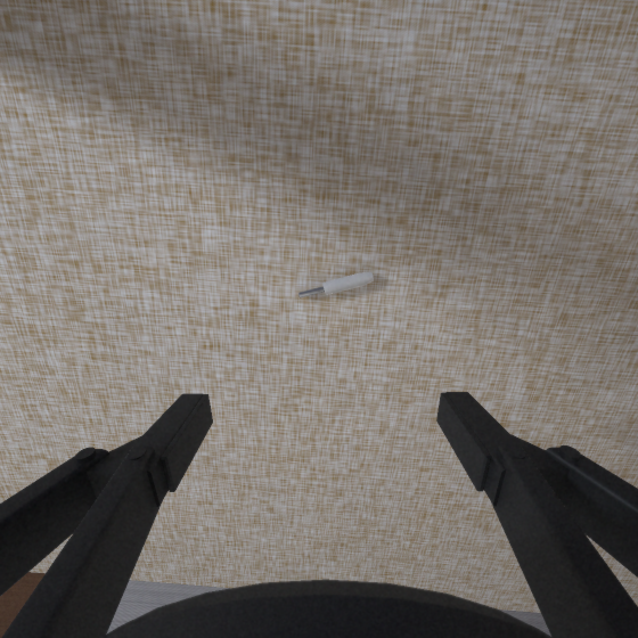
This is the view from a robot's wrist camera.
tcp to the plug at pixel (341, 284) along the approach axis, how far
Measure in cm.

8.2 centimeters

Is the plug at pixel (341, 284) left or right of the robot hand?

right

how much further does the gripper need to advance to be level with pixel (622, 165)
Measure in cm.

8.8 centimeters

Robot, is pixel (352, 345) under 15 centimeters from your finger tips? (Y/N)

Y

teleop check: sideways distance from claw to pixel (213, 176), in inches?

2.7 inches to the left

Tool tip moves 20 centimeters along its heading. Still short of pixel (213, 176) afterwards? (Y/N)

N

